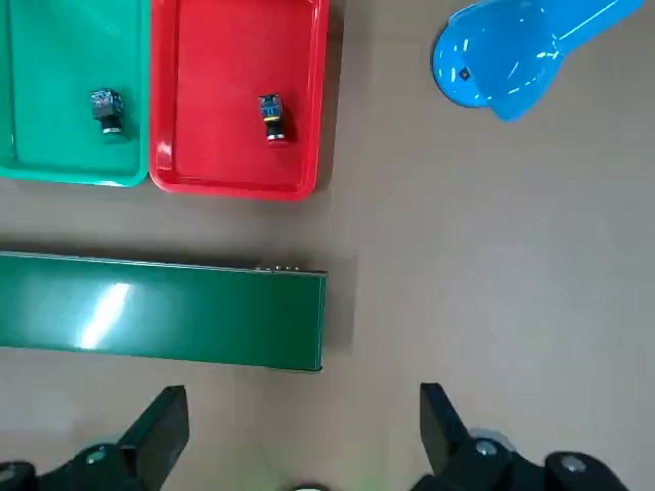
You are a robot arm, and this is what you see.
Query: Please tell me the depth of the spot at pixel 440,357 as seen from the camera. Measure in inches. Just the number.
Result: 27
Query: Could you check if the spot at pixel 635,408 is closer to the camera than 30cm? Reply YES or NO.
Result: NO
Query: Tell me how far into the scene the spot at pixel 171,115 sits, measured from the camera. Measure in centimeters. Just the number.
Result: 63
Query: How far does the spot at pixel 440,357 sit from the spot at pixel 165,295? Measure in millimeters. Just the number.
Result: 464
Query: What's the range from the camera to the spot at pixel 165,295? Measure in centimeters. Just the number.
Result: 60
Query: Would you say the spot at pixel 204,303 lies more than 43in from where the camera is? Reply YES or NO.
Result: NO
